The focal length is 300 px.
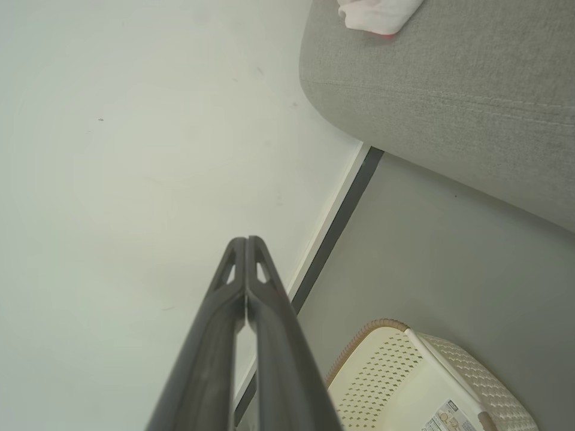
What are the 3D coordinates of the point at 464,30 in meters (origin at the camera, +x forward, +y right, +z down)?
(0.199, 0.111, -0.116)

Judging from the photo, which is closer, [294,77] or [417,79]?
[417,79]

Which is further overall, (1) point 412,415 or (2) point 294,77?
(2) point 294,77

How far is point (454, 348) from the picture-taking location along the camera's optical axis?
0.444 meters

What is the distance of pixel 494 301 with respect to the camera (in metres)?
0.435

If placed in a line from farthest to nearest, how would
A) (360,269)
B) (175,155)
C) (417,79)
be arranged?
(360,269)
(175,155)
(417,79)

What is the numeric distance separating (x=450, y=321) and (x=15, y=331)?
2.872ft

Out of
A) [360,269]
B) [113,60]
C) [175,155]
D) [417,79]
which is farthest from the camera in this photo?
[360,269]

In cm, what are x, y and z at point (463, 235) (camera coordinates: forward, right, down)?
(50.1, 28.5, 3.3)

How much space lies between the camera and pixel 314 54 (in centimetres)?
39.0

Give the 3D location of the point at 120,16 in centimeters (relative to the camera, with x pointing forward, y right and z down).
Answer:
(45.1, -26.3, -31.5)

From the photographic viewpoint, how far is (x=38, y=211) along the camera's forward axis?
50.4 centimetres

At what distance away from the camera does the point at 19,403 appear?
0.627 m

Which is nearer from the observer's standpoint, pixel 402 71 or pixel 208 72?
pixel 402 71

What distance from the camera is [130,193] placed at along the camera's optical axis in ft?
1.811

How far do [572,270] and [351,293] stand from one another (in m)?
0.374

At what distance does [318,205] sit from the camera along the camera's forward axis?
71.2 centimetres

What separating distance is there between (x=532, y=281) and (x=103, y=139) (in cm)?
69.8

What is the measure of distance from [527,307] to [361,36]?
39.7 centimetres

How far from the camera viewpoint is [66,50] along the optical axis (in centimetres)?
44.0

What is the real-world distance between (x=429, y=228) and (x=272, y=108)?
1.212 ft

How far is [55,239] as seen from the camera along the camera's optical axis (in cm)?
53.1

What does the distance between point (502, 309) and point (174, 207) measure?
58.0 centimetres
